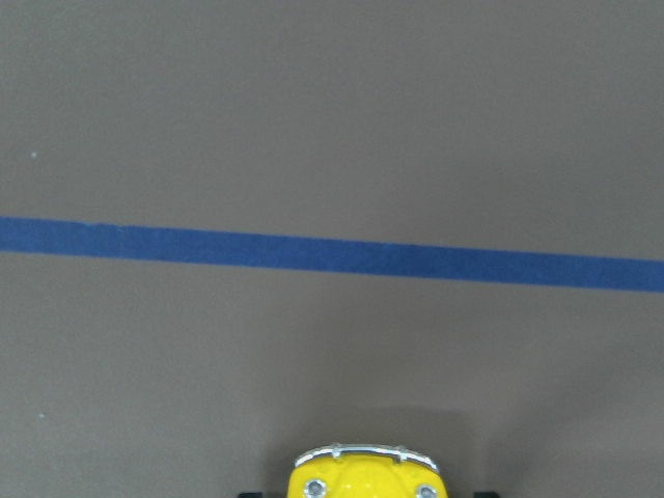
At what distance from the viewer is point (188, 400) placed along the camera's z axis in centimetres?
15.3

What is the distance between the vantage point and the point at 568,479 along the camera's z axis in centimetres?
16.4

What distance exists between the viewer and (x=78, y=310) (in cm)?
14.7

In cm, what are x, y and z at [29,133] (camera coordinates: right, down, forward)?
(-8.9, -3.5, 14.1)

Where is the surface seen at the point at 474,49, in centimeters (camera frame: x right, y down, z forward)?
(4.3, -6.2, 14.7)

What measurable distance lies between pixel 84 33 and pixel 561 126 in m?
0.146

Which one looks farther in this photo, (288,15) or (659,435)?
(659,435)

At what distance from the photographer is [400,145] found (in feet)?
0.487

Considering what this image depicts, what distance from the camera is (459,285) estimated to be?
0.154 metres

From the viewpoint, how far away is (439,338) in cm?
15.6

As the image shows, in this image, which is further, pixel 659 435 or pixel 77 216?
pixel 659 435

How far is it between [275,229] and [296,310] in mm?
26

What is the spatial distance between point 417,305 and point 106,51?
0.121m

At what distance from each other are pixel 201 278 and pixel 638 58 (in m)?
0.153

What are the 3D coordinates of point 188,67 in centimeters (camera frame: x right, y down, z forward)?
(-4.2, -5.4, 14.2)

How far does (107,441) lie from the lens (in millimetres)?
152

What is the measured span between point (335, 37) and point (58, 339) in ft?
0.409

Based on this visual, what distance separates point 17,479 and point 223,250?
9.8 cm

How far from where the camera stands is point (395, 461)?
14.8cm

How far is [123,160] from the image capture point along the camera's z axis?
5.66 inches
